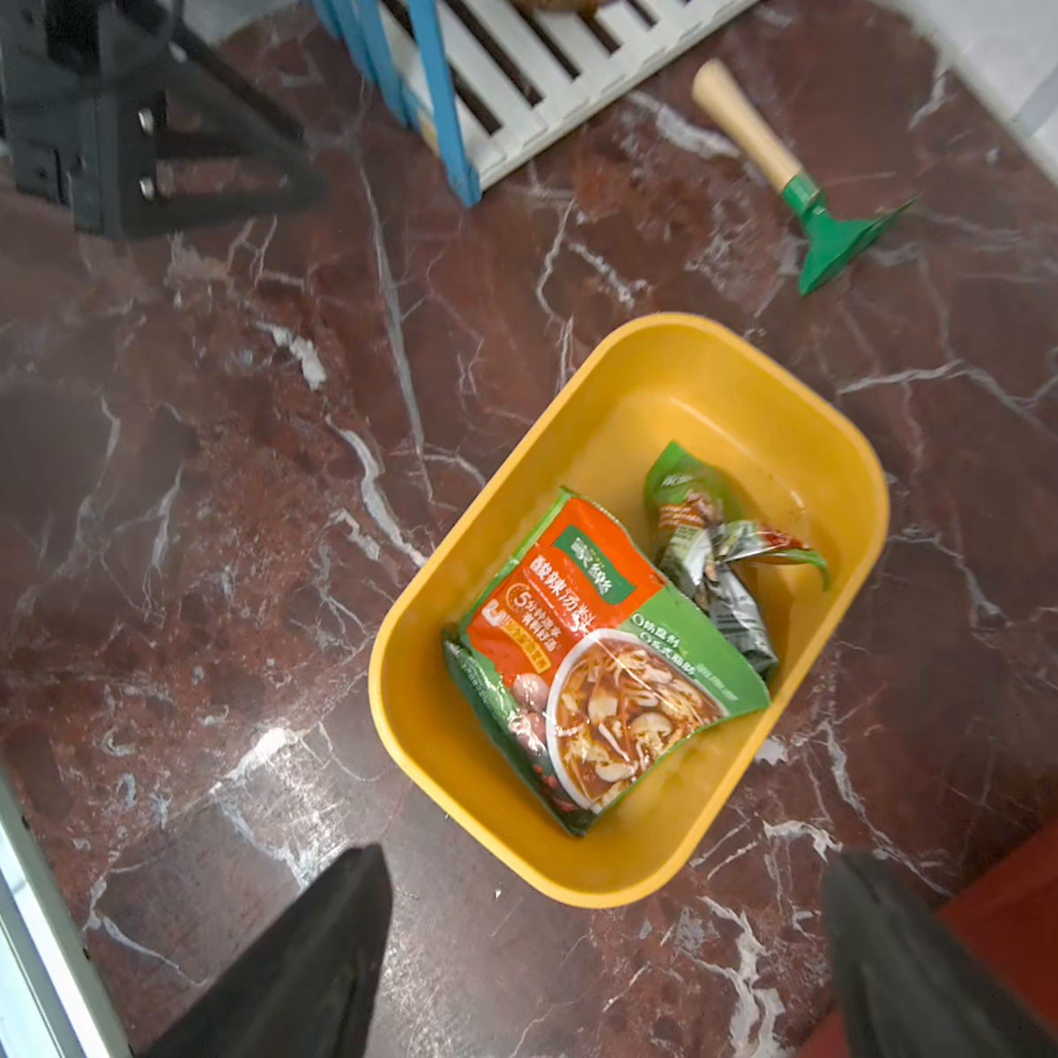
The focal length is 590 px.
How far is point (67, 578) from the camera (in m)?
0.326
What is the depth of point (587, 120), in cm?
39.1
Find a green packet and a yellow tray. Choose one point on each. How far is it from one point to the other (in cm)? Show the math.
Green packet: at (595, 670), depth ~ 30.7 cm
Yellow tray: at (671, 380), depth ~ 33.2 cm
Gap across the image ~ 15.2 cm
Depth gap = 33.2 - 30.7 = 2.5 cm
Straight-line distance = sqrt(gap across the image**2 + depth gap**2) = sqrt(15.2**2 + 2.5**2) = 15.4 cm
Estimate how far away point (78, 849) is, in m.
0.302
